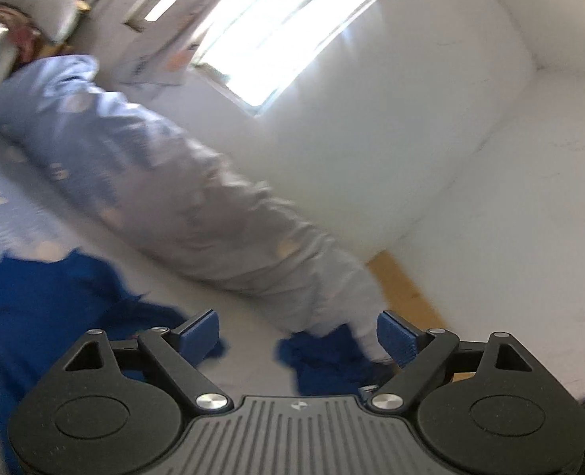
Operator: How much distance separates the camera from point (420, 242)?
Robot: about 1476 mm
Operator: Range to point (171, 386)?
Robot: about 67 mm
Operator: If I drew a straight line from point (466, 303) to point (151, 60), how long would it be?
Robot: about 1700 mm
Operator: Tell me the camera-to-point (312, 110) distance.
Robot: about 1334 mm
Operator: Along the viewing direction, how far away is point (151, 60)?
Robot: about 1036 mm
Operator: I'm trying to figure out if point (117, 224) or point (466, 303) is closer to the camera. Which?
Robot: point (117, 224)
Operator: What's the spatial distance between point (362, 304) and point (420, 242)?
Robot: about 636 mm
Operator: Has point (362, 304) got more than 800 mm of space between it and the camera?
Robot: yes
